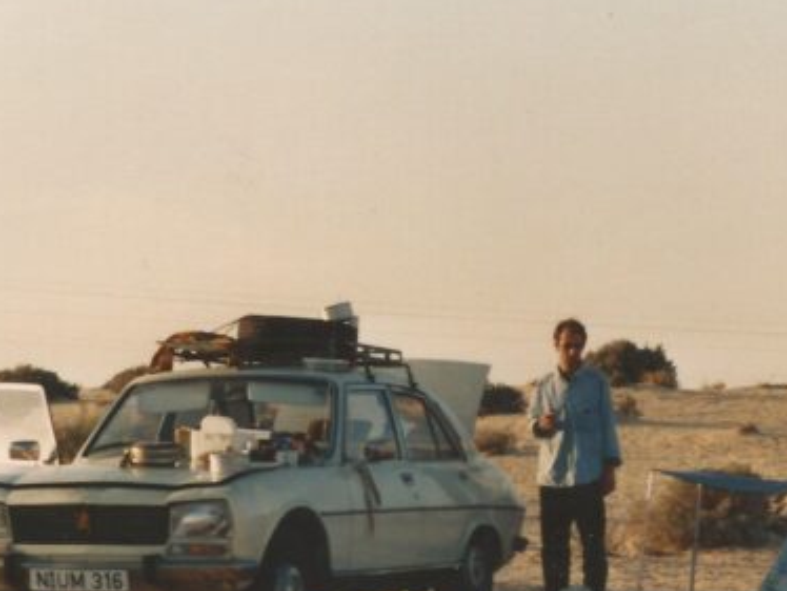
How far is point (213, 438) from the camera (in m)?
11.37
